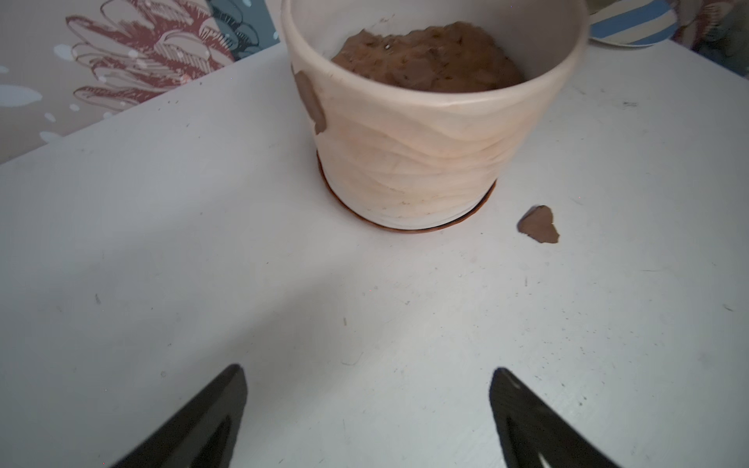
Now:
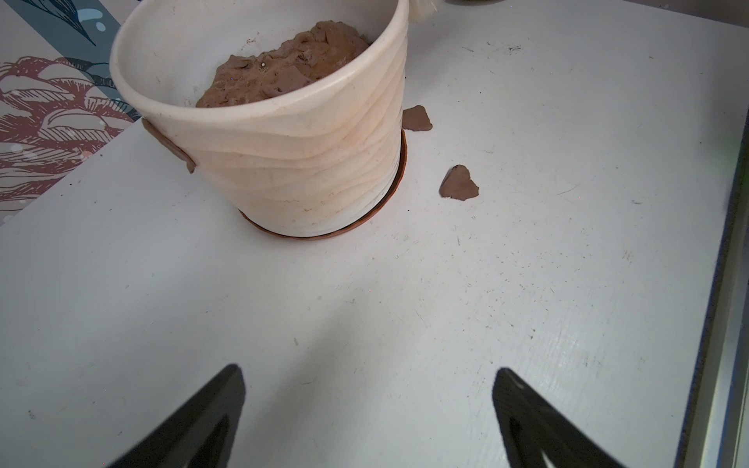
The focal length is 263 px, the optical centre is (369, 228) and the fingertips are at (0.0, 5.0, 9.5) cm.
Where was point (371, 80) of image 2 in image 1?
[535, 104]
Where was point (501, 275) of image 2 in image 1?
[562, 331]
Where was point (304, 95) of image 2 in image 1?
[477, 100]
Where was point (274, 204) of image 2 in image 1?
[378, 188]
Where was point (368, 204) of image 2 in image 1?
[453, 215]
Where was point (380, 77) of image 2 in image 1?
[542, 103]
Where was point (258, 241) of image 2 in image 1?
[331, 213]
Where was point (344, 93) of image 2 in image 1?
[511, 109]
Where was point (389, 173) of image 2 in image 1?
[482, 193]
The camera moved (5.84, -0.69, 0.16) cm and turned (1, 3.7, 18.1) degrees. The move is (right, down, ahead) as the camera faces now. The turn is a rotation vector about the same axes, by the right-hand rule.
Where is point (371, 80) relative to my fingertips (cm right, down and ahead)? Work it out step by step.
In image 1: (535, 104)
Lens distortion: small
Without the rotation = (535, 104) rotated by (-1, -3.7, -18.1) degrees = (468, 73)
Disparity in x = 468 - 371 = 97 px
Pixels from centre = 468 - 369 = 99 px
Depth = (focal length · move right - pixels from centre · move ahead) / disparity = (263 · 5.84 - 99 · 0.16) / 97 = (1535.92 - 15.84) / 97 = 1520.08 / 97 = 15.7 cm
Right of the camera ≈ 0.1 cm
Down from the camera ≈ -8.3 cm
Offset = (right, down, depth) - fingertips = (0.1, -8.3, 15.7) - (0.0, 5.0, 9.5) = (0.1, -13.3, 6.2) cm
Between the fingers? no
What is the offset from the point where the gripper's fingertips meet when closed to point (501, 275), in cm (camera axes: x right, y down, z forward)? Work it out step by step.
In image 1: (562, 331)
Lens distortion: small
Without the rotation = (562, 331) rotated by (-1, -3.7, -18.1) degrees = (560, 271)
Disparity in x = 560 - 501 = 59 px
Pixels from centre = 560 - 369 = 191 px
Depth = (focal length · move right - pixels from centre · move ahead) / disparity = (263 · 5.84 - 191 · 0.16) / 59 = (1535.92 - 30.56) / 59 = 1505.36 / 59 = 25.5 cm
Right of the camera ≈ 12.8 cm
Down from the camera ≈ 4.3 cm
Offset = (right, down, depth) - fingertips = (12.8, 4.3, 25.5) - (0.0, 5.0, 9.5) = (12.8, -0.7, 16.0) cm
Between the fingers? no
